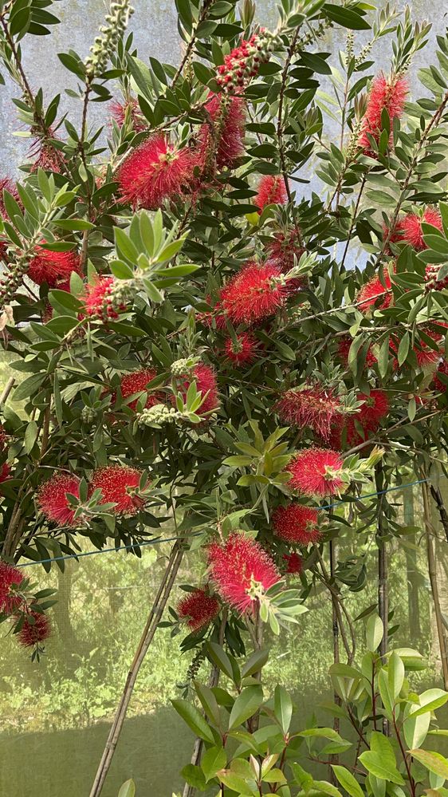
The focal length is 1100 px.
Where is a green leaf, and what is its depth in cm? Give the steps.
Position in the image: (381, 759)
Edges: (372, 731), (398, 785)
Size in pixels = sqrt((398 - 372)^2 + (785 - 731)^2) = 60 px
Real size: about 7.1 cm
Distance from the camera = focal length * real size / size in pixels = 1100 * 7.1 / 60 = 130.2 cm
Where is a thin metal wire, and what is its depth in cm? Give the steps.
Position in the image: (197, 533)
Edges: (18, 565), (426, 479)
Size in pixels = sqrt((426 - 18)^2 + (565 - 479)^2) = 417 px
Real size: about 56.1 cm
Distance from the camera = focal length * real size / size in pixels = 1100 * 56.1 / 417 = 148.0 cm
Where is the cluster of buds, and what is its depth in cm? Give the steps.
Position in the image: (245, 61)
Edges: (221, 88), (271, 33)
Size in pixels = sqrt((271 - 221)^2 + (88 - 33)^2) = 74 px
Real size: about 7.5 cm
Distance from the camera = focal length * real size / size in pixels = 1100 * 7.5 / 74 = 111.5 cm
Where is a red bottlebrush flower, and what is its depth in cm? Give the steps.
Position in the image: (156, 173)
Edges: (121, 194), (194, 151)
Size in pixels = sqrt((194 - 121)^2 + (194 - 151)^2) = 85 px
Real size: about 9.2 cm
Distance from the camera = focal length * real size / size in pixels = 1100 * 9.2 / 85 = 119.1 cm
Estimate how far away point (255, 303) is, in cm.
128.1
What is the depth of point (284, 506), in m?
1.40
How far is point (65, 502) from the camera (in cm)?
127.0
